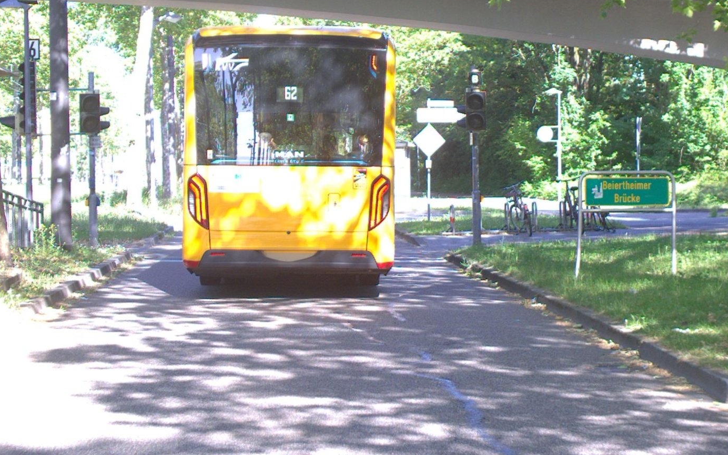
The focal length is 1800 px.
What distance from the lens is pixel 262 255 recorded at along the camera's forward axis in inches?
819

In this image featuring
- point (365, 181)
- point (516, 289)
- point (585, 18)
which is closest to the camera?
point (365, 181)

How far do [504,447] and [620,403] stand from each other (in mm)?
1996

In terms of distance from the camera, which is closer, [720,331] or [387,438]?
[387,438]

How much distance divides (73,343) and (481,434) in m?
6.17

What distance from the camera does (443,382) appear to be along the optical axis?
1309cm

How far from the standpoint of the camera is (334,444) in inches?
396

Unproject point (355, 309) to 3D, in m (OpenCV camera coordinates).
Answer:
(-0.09, 0.90, 19.89)

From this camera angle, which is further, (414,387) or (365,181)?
(365,181)

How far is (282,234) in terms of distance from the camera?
68.2 feet

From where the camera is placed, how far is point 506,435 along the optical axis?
10.6m

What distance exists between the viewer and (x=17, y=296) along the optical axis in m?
17.9

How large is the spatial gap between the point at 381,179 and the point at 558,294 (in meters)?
2.43

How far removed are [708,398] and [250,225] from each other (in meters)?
9.43

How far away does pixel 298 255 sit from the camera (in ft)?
68.9

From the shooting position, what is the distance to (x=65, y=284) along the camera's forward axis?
2116 centimetres

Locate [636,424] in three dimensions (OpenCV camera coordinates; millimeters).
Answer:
(1641, 1181, 10905)

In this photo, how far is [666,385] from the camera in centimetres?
1290

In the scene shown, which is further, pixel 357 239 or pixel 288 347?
pixel 357 239

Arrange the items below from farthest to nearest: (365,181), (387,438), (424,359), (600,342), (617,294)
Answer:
(365,181)
(617,294)
(600,342)
(424,359)
(387,438)

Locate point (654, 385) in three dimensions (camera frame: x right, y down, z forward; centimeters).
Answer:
(207, 112, 1292)

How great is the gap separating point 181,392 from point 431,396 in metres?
1.72

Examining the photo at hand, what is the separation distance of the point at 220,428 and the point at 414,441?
1.22 metres
